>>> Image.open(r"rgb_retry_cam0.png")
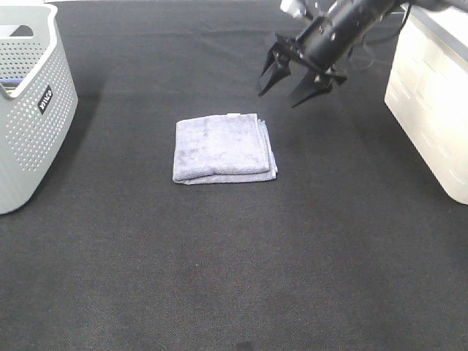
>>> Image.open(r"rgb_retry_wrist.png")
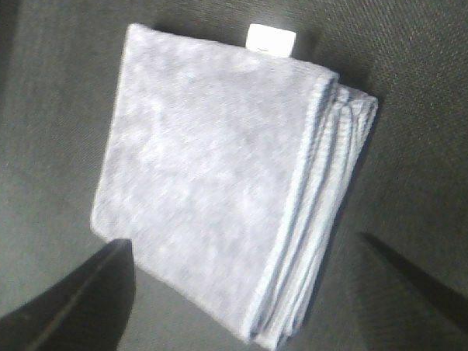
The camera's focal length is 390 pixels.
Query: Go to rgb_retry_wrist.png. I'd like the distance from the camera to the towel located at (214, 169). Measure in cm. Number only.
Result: 23.5
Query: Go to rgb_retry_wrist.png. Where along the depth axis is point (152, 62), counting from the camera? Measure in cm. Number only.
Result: 25.4
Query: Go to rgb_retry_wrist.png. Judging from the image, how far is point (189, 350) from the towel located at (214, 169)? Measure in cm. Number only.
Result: 14.0
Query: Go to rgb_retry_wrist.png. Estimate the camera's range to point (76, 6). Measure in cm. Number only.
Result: 32.4
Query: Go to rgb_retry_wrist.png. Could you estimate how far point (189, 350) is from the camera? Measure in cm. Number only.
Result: 28.5
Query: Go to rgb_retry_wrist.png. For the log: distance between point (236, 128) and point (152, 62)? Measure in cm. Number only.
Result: 7.8
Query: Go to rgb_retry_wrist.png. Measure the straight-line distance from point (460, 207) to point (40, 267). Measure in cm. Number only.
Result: 36.0
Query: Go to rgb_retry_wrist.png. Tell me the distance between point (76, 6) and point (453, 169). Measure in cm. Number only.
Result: 30.7
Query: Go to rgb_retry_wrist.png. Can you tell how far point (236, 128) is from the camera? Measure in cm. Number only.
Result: 22.3
